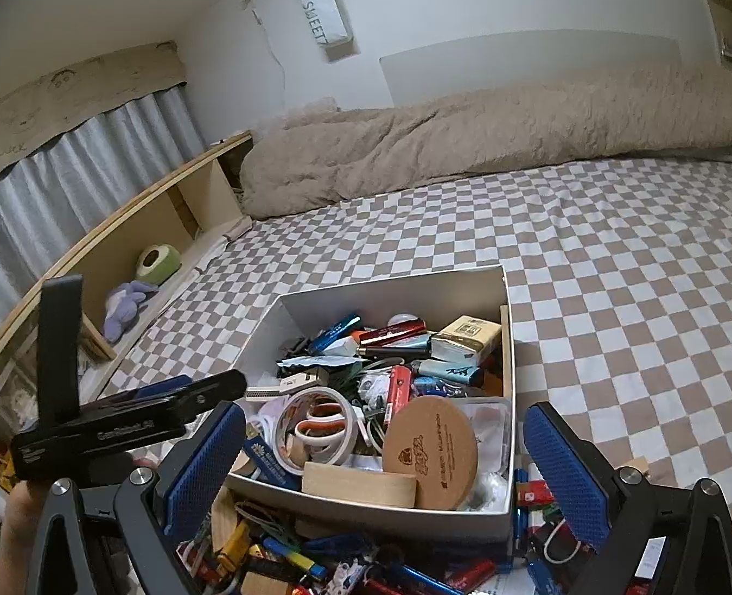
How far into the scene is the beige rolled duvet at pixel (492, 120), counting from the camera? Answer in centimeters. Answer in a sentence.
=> The depth of the beige rolled duvet at pixel (492, 120) is 81.0cm.
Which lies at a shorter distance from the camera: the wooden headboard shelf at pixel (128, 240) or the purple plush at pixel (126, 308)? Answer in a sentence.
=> Of the purple plush at pixel (126, 308) and the wooden headboard shelf at pixel (128, 240), the one nearer the lens is the purple plush.
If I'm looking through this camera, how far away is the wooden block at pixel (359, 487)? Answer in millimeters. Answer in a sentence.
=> The wooden block at pixel (359, 487) has a depth from the camera of 205mm.
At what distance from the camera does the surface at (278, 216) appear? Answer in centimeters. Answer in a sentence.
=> From the viewpoint of this photo, the surface at (278, 216) is 108.9cm away.
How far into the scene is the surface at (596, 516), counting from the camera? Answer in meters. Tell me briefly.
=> The surface at (596, 516) lies at roughly 0.052m from the camera.
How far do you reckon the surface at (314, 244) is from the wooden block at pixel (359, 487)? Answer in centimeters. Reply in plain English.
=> Straight-line distance, the surface at (314, 244) to the wooden block at pixel (359, 487): 70.3cm.
